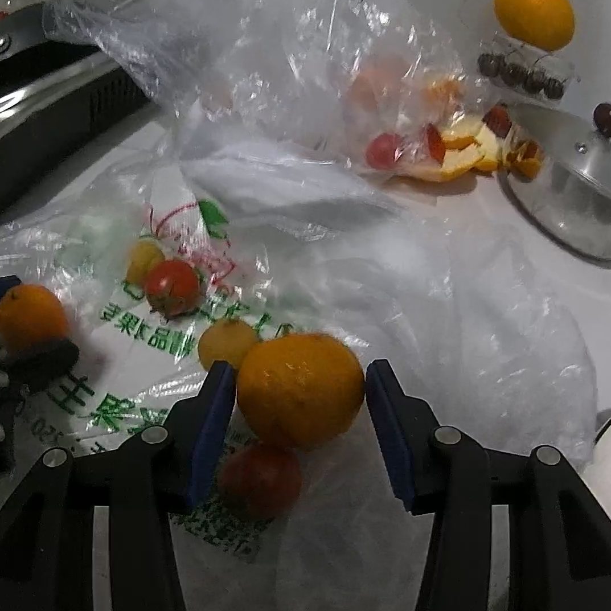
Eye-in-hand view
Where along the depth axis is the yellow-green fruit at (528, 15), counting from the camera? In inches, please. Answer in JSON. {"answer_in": 8.8}
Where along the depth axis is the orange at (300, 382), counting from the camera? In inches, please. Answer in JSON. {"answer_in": 3.9}
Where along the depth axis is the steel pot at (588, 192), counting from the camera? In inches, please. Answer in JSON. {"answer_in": 6.7}
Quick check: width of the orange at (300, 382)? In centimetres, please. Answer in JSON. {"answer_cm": 4.0}
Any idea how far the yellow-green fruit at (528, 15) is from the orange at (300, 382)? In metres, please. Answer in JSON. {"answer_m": 0.399}
